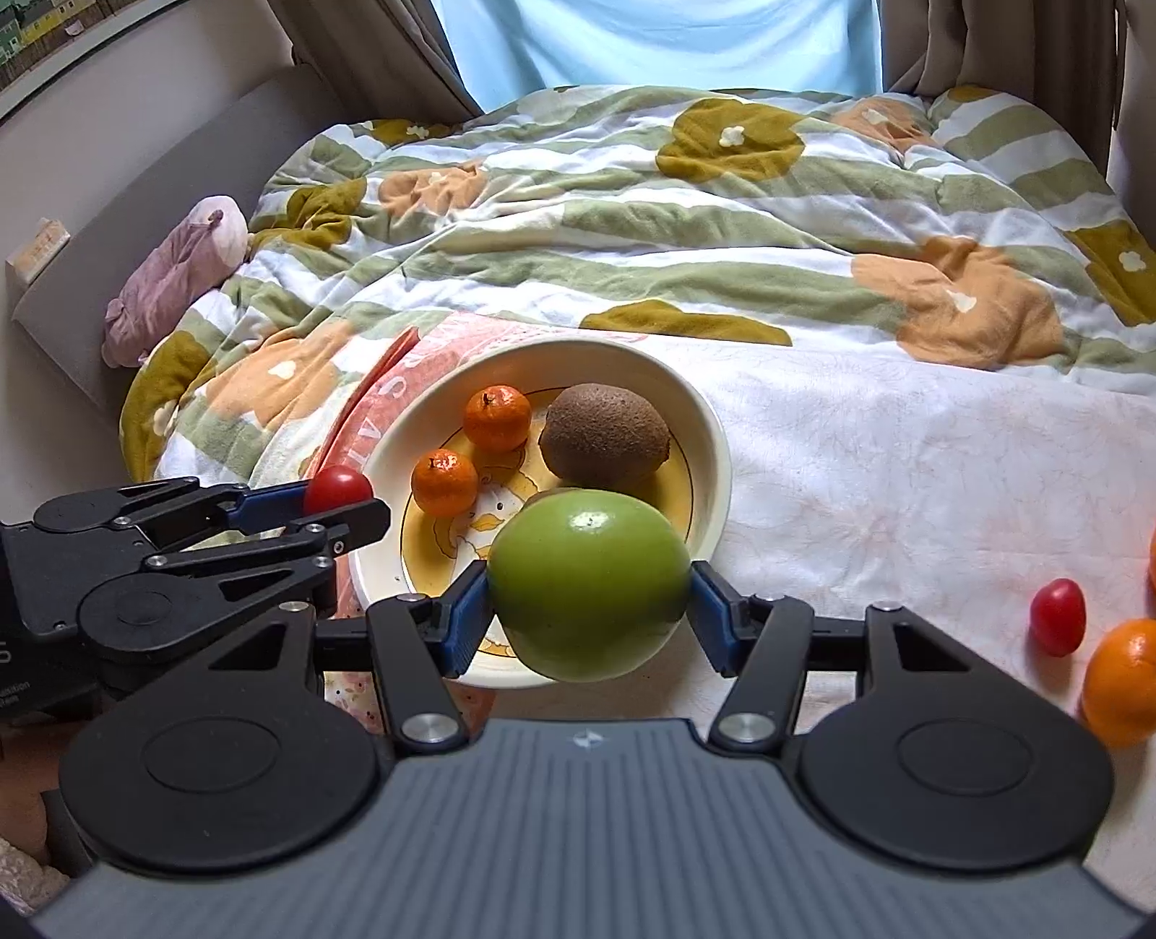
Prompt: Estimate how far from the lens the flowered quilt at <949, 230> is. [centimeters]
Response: Close to 56.7 centimeters.

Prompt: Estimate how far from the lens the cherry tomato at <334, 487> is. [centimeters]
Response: Close to 21.2 centimeters.

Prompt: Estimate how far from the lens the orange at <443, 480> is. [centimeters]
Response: Close to 27.4 centimeters.

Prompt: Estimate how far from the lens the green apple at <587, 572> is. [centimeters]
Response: Close to 11.6 centimeters.

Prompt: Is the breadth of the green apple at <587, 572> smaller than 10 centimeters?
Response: yep

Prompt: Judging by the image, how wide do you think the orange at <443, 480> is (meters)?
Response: Looks like 0.036 meters.

